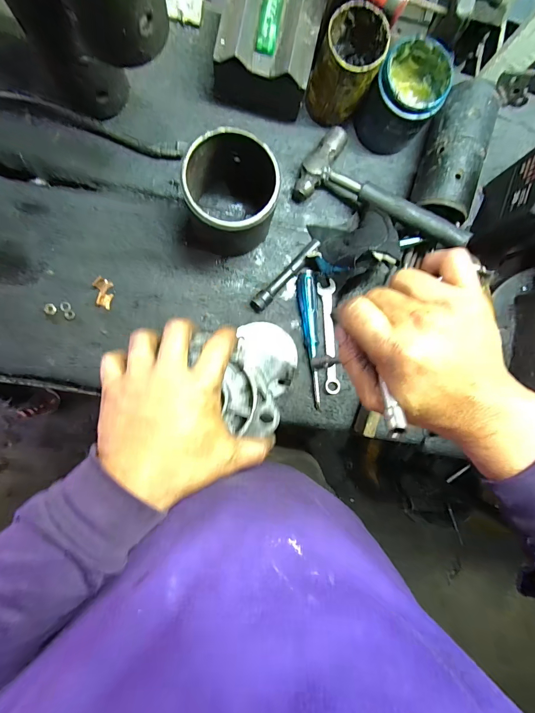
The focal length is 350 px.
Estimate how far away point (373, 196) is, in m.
0.462
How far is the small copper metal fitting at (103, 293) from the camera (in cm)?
48.2
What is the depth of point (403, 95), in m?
0.428
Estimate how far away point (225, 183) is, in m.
0.385
